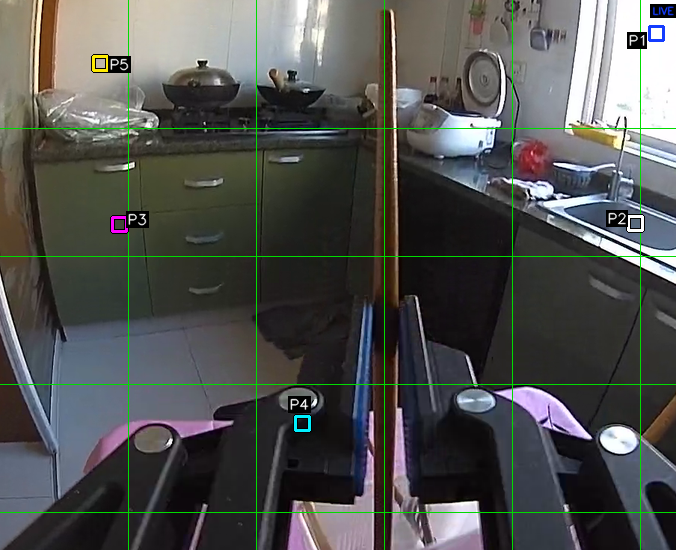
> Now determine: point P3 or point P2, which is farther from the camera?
Point P3.
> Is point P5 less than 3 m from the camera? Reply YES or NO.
YES.
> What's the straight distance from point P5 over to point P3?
0.771 m.
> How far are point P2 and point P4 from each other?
1.417 m.
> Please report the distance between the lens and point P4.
0.081 m.
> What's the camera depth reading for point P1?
1.165 m.
